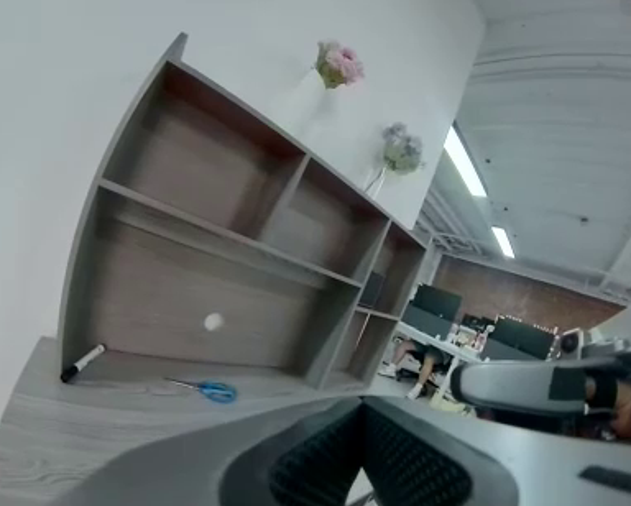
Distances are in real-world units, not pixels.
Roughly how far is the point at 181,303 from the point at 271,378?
0.30m

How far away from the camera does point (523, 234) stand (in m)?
2.91

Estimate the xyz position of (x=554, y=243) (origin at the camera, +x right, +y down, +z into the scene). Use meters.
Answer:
(3.413, -0.226, 2.611)

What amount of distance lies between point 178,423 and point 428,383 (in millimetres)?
2814

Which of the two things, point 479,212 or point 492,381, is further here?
point 479,212

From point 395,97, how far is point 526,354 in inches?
89.23

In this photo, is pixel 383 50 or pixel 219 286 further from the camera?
pixel 383 50

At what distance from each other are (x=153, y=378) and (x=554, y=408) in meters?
0.59

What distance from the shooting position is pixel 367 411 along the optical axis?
0.09 m

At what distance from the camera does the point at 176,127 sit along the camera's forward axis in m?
0.45

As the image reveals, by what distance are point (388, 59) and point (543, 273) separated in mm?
4403

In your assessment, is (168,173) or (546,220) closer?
(168,173)

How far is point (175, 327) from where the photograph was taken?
0.52m

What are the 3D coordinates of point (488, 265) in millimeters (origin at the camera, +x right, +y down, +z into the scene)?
(3111, 168, 3810)

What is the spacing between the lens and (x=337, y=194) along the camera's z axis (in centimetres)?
65.0

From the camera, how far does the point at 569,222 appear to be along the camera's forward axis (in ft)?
6.76

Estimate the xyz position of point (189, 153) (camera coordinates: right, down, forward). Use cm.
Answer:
(-25.7, -20.2, 47.9)

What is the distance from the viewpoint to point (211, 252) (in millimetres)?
534

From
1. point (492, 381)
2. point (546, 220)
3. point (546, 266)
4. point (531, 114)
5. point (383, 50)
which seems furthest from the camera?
point (546, 266)

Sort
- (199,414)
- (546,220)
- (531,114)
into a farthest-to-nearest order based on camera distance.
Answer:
(546,220) → (531,114) → (199,414)

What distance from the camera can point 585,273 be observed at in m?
2.58

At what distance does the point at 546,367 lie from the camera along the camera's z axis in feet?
0.29

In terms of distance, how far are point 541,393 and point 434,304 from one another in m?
2.63
